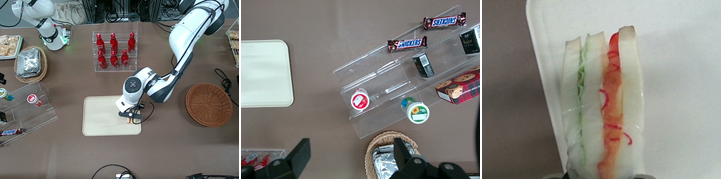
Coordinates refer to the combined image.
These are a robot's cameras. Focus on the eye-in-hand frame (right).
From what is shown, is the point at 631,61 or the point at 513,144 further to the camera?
the point at 513,144

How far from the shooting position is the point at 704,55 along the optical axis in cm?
23.1

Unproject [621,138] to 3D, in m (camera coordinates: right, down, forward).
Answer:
(0.011, 0.027, 0.139)

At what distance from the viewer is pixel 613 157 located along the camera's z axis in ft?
0.438

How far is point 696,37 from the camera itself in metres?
0.230

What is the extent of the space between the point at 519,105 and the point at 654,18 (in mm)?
156

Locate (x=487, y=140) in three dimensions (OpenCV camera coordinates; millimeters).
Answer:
(-115, 52, 273)

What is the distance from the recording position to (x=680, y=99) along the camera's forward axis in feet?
0.790

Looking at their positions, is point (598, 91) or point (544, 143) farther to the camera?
point (544, 143)

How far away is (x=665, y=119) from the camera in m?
0.246

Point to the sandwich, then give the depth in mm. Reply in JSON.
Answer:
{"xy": [601, 122], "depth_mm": 146}

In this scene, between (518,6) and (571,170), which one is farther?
(518,6)

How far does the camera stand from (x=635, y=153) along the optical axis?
0.136 metres

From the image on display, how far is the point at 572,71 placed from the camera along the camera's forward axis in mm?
176

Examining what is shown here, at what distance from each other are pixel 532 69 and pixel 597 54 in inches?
3.90

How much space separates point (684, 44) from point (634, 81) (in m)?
0.098

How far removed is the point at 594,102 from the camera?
156mm

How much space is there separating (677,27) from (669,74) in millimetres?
44
